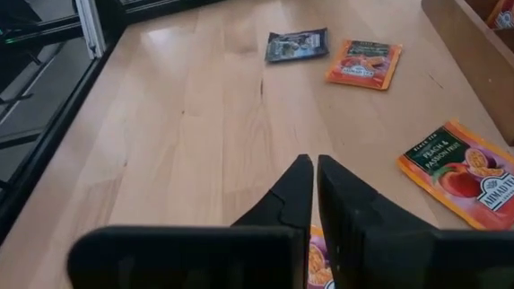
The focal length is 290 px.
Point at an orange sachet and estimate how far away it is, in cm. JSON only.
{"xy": [363, 65], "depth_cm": 30.2}
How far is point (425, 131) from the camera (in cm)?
23.3
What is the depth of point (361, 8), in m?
0.402
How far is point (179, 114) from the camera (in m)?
0.309
